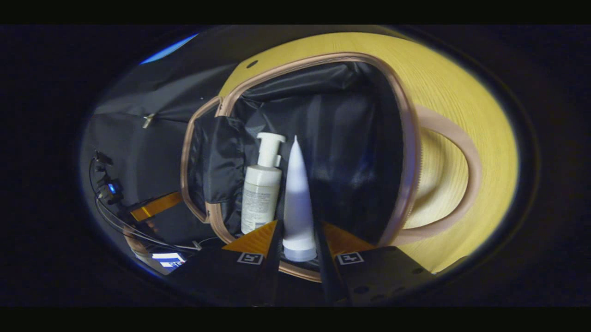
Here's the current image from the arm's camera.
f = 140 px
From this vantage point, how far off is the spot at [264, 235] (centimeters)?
Approximately 11.0 centimeters
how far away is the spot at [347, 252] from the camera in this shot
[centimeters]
Approximately 8.0 centimeters
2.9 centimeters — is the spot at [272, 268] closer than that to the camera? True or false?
False
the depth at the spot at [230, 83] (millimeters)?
Approximately 384 millimeters
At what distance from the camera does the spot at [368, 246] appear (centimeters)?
Approximately 8.2 centimeters
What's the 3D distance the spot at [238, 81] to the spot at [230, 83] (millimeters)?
Approximately 45 millimeters
